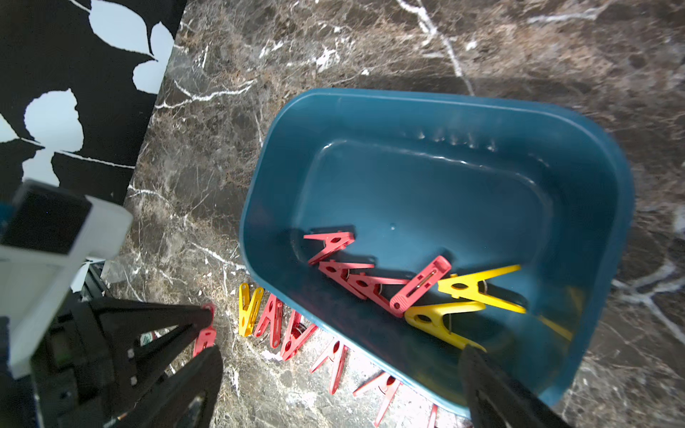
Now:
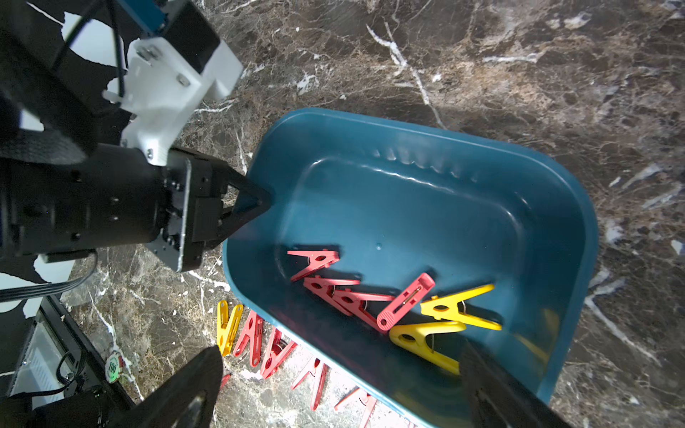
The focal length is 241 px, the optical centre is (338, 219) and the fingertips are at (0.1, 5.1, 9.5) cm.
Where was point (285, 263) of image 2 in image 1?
[301, 247]
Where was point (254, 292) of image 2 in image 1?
[271, 276]
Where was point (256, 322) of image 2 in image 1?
[276, 306]
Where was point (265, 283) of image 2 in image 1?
[282, 267]
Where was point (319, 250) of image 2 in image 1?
[334, 232]
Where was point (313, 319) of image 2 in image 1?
[329, 300]
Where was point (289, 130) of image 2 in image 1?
[298, 113]
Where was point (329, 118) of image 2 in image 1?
[340, 97]
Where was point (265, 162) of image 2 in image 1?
[275, 147]
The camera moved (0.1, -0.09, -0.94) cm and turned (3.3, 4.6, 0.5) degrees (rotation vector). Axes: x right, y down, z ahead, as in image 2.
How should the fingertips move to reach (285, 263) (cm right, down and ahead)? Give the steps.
Same point in image 1: (301, 247)
Lens distortion: small
Corrected for the turn = (301, 247) rotated by (-3.3, -4.6, -0.5) degrees = (281, 262)
Disparity in x = 281 − 285 = -4 px, too small to triangulate
Estimated depth ≈ 26.5 cm
Right of the camera ≈ -5.8 cm
Down from the camera ≈ 4.5 cm
Offset = (right, down, depth) − fingertips = (-5.8, 4.5, 26.5) − (0.1, 5.1, 9.5) = (-5.9, -0.6, 17.0) cm
Is that point where the fingertips would close? no
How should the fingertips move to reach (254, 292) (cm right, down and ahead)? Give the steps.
Same point in image 1: (271, 276)
Lens distortion: small
Corrected for the turn = (271, 276) rotated by (-3.3, -4.6, -0.5) degrees = (249, 293)
Disparity in x = 249 − 254 = -5 px, too small to triangulate
Estimated depth ≈ 21.2 cm
Right of the camera ≈ -7.4 cm
Down from the camera ≈ 6.0 cm
Offset = (right, down, depth) − fingertips = (-7.4, 6.0, 21.2) − (0.1, 5.1, 9.5) = (-7.5, 0.9, 11.7) cm
Is that point where the fingertips would close? no
